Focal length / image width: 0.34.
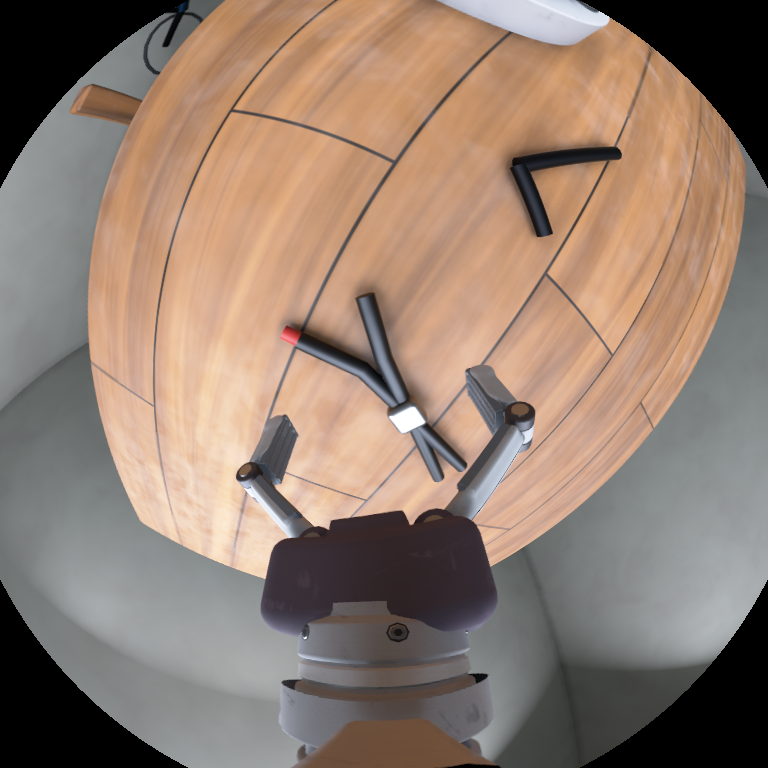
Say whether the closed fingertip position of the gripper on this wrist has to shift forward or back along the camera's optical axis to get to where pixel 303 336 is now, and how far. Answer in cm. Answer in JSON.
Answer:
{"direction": "forward", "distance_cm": 2.3}

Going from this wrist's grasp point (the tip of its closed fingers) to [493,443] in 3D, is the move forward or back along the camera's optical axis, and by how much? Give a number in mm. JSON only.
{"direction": "back", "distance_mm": 52}

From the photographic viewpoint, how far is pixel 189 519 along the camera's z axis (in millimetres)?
294

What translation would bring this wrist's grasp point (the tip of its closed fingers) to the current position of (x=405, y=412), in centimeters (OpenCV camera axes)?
(1.9, 0.9, 4.4)

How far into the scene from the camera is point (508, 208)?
0.402ft

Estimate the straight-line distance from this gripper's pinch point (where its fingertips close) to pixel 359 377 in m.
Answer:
0.04

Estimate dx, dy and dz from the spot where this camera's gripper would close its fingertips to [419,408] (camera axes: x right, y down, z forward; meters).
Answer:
(0.028, 0.007, 0.046)

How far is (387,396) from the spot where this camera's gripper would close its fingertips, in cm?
4.5

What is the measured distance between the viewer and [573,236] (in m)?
0.13

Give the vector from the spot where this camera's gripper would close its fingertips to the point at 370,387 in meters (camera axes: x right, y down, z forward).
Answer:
(-0.005, -0.008, 0.042)

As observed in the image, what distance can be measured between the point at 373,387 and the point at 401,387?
1.9cm

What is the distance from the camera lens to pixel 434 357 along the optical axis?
6.82 inches

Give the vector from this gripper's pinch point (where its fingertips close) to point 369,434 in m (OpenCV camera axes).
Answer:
(-0.007, 0.031, 0.076)

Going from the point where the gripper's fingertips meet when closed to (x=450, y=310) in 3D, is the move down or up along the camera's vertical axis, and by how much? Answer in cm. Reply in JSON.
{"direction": "up", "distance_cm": 5.7}

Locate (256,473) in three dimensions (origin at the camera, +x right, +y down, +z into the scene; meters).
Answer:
(-0.053, 0.037, 0.094)

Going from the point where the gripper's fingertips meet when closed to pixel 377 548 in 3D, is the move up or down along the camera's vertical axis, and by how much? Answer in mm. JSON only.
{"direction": "down", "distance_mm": 26}

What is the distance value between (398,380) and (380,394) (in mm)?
15

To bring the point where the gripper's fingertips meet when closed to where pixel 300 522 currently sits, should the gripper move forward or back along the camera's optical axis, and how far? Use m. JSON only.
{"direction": "back", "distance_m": 0.056}

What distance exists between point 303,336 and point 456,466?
0.16m

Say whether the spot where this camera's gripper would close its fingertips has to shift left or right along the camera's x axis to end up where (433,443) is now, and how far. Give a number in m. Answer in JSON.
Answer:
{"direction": "right", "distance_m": 0.043}
